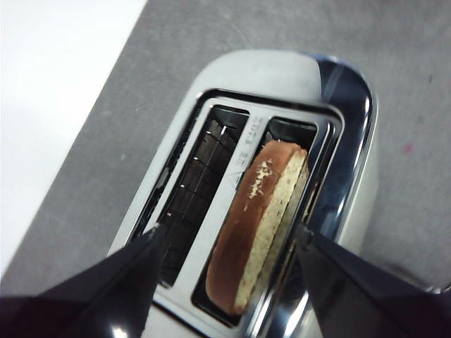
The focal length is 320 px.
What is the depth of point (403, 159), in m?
0.36
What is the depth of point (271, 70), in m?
0.25
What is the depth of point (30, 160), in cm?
54.6
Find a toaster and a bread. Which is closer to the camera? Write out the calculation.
Toaster: pixel (252, 98), depth: about 25.3 cm
Bread: pixel (265, 190), depth: about 16.4 cm
Comparison: 16.4 < 25.3
Closer: bread
